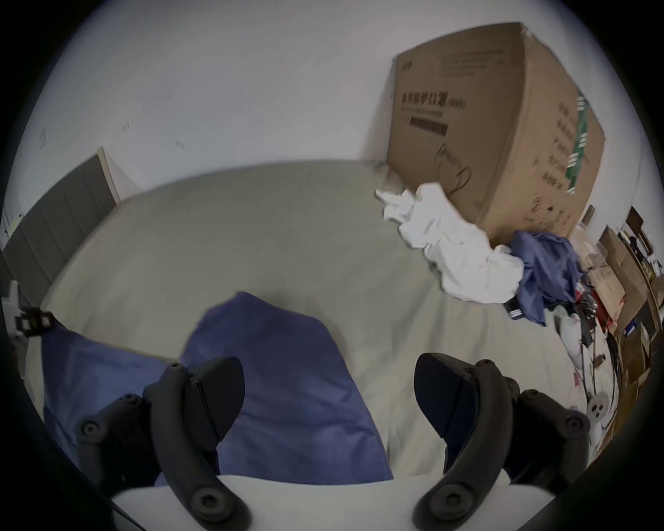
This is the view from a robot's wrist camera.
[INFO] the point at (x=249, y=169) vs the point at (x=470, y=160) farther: The point at (x=249, y=169).
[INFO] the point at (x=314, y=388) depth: 16.5 centimeters.
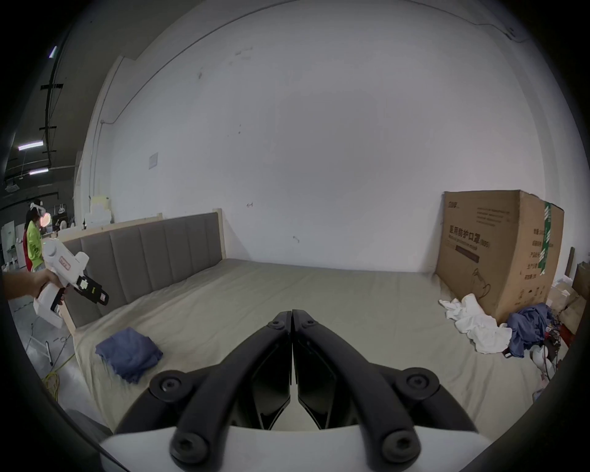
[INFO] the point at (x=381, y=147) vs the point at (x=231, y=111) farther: The point at (x=231, y=111).
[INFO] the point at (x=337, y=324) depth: 53.3 centimeters.
